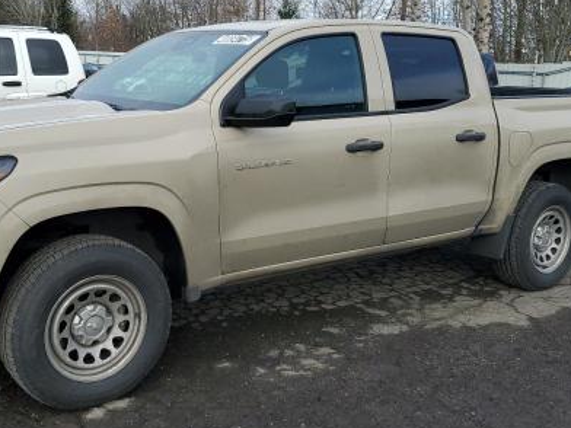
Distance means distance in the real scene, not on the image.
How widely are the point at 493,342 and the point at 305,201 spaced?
4.86ft

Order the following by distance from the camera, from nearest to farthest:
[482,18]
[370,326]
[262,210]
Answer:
[262,210] < [370,326] < [482,18]

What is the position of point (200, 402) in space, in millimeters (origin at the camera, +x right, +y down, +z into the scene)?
(-419, 927, 3594)

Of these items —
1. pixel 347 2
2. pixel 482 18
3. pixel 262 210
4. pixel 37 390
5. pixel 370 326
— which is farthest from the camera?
pixel 347 2

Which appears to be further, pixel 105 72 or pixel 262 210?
pixel 105 72

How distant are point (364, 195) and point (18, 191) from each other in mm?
2044

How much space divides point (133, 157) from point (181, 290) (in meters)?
0.81

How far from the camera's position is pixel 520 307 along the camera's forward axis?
5.18 meters

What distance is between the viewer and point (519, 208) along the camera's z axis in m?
5.33

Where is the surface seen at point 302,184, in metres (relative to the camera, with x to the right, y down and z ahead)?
(0.09, -0.16, 4.04)

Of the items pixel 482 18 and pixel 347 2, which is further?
pixel 347 2

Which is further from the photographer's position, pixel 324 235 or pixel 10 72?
pixel 10 72

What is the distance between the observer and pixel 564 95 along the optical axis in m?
5.61

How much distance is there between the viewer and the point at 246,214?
387 cm

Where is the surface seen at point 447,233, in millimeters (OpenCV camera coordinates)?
(1069, 130, 4938)

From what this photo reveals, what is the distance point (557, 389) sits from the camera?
392cm

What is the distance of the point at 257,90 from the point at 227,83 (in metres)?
0.19

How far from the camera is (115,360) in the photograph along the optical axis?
139 inches

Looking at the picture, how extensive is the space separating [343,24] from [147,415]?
2.49 meters

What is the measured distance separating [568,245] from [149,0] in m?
31.9

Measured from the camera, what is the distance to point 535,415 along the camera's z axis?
362 centimetres

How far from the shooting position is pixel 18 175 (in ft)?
10.2

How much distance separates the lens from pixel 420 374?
4015mm
